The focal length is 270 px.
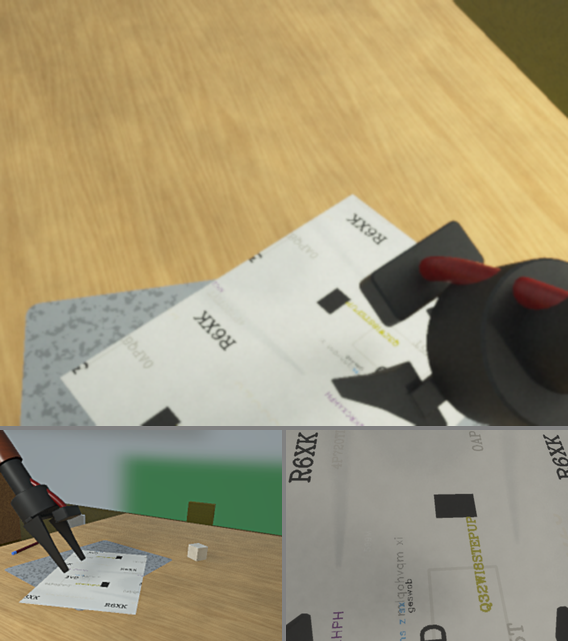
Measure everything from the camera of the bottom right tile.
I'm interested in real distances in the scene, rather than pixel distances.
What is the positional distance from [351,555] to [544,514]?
112 mm

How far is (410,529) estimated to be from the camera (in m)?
0.146

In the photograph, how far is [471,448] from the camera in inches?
6.96

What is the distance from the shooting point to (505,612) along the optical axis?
0.128 metres

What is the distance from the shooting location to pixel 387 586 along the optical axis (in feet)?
0.430

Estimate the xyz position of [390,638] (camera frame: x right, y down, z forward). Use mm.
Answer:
(-16, 46, 120)

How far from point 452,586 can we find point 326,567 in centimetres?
6.3

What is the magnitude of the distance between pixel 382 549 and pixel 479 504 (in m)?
0.063

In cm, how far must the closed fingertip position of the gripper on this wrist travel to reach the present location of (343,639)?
4.8

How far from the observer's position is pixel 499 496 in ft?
0.525

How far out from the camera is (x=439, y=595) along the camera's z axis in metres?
0.130

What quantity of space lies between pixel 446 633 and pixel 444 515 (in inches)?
2.51

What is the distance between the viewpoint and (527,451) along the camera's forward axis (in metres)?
0.179

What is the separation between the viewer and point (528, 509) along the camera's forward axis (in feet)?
0.515

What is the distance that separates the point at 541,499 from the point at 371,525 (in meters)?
0.103

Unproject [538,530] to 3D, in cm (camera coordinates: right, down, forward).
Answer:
(6.4, -0.3, 15.1)

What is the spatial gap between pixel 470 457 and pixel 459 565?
76 mm

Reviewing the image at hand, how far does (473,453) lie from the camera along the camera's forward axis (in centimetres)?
17.5

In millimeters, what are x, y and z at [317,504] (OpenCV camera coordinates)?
(-61, -17, 150)
